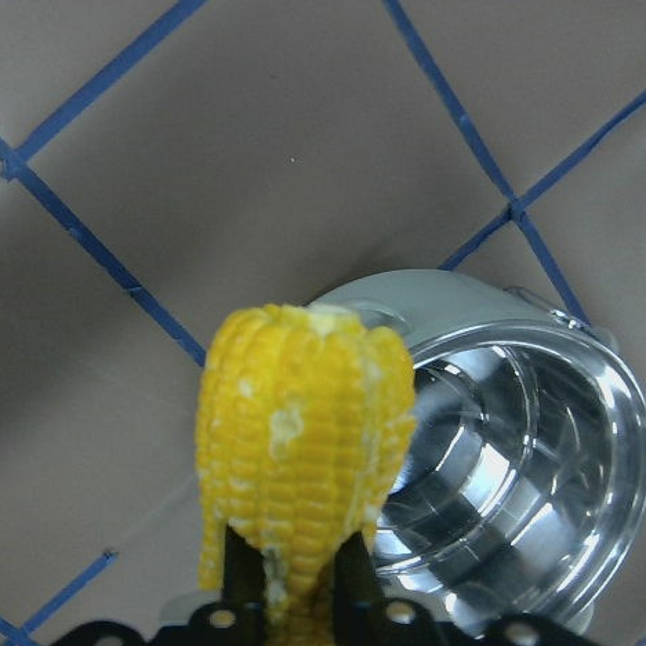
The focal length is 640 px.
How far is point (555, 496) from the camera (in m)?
0.427
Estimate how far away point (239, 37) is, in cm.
37.9
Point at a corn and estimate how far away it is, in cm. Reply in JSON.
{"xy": [307, 424], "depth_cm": 13.0}
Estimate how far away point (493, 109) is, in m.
0.430
